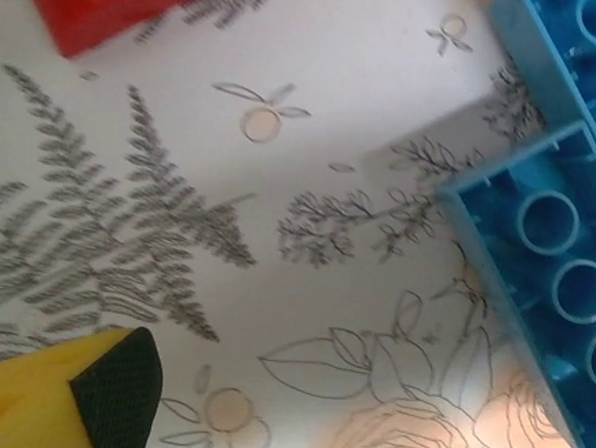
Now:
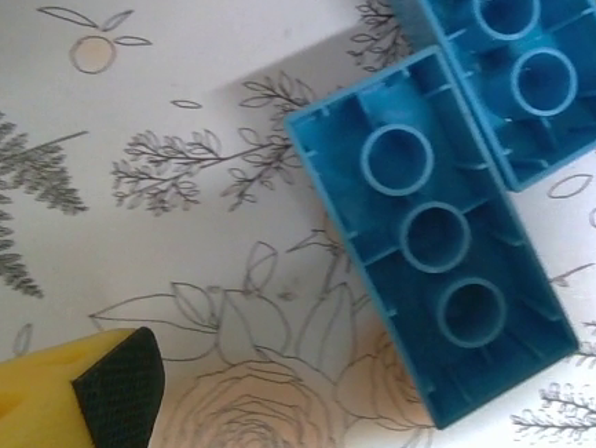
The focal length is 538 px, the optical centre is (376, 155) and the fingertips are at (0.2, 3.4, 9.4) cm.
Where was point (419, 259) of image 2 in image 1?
[566, 311]
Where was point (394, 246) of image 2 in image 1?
[538, 297]
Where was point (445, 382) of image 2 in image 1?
[588, 423]
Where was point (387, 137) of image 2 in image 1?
[538, 202]
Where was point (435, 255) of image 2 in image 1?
[579, 307]
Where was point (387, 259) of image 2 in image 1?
[532, 309]
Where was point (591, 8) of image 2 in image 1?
out of view
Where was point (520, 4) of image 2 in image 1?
out of view
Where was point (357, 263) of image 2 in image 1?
[505, 312]
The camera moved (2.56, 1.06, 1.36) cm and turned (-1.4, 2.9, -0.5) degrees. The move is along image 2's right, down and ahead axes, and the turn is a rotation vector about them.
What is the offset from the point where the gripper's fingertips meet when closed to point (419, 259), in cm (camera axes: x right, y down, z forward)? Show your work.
In image 1: (566, 311)
Lens distortion: small
Corrected for the turn = (566, 311) rotated by (1.4, -2.9, 0.5) degrees = (533, 296)
Shift in x = 533 − 419 = 114 px
Pixels from centre = 533 − 376 = 157 px
Depth = (focal length × move right − pixels from centre × move ahead) ÷ shift = (538 × 2.56 − 157 × 1.36) ÷ 114 = (1377.28 − 213.52) ÷ 114 = 1163.76 ÷ 114 = 10.2 cm
Right of the camera = (x − centre x) × depth ÷ focal length = (419 − 376) × 10.2 ÷ 538 = 0.8 cm
Down from the camera = (y − centre y) × depth ÷ focal length = (259 − 155) × 10.2 ÷ 538 = 2.0 cm
Offset = (right, down, depth) − fingertips = (0.8, 2.0, 10.2) − (0.2, 3.4, 9.4) = (0.6, -1.4, 0.8) cm
Between the fingers? maybe
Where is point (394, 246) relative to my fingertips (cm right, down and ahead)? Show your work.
In image 1: (538, 297)
Lens distortion: small
Corrected for the turn = (538, 297) rotated by (1.4, -2.9, 0.5) degrees = (507, 282)
Shift in x = 507 − 394 = 113 px
Pixels from centre = 507 − 376 = 131 px
Depth = (focal length × move right − pixels from centre × move ahead) ÷ shift = (538 × 2.56 − 131 × 1.36) ÷ 113 = (1377.28 − 178.16) ÷ 113 = 1199.12 ÷ 113 = 10.6 cm
Right of the camera = (x − centre x) × depth ÷ focal length = (394 − 376) × 10.6 ÷ 538 = 0.4 cm
Down from the camera = (y − centre y) × depth ÷ focal length = (246 − 155) × 10.6 ÷ 538 = 1.8 cm
Offset = (right, down, depth) − fingertips = (0.4, 1.8, 10.6) − (0.2, 3.4, 9.4) = (0.2, -1.6, 1.2) cm
Between the fingers? no
